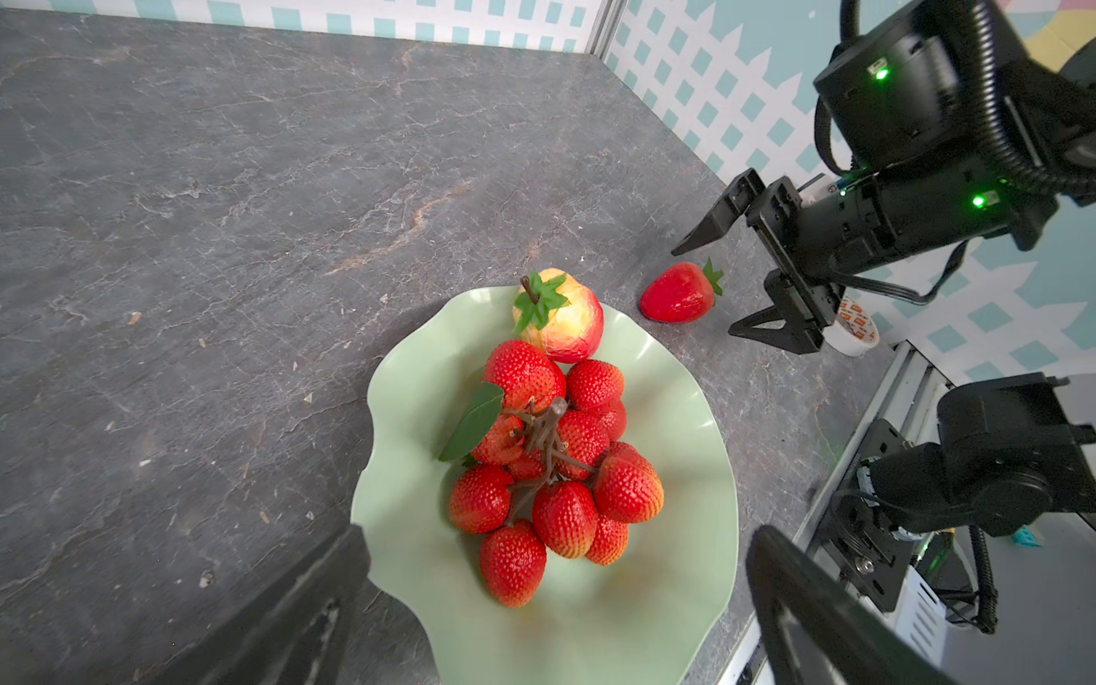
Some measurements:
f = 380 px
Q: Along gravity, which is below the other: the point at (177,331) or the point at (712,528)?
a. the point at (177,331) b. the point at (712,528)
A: a.
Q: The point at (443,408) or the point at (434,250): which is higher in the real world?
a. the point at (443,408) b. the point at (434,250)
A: a.
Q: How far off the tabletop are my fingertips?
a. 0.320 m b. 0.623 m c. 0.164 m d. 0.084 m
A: c.
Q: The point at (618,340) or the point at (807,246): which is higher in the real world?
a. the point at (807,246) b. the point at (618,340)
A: a.
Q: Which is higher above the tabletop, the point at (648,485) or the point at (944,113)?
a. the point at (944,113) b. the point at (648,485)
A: a.
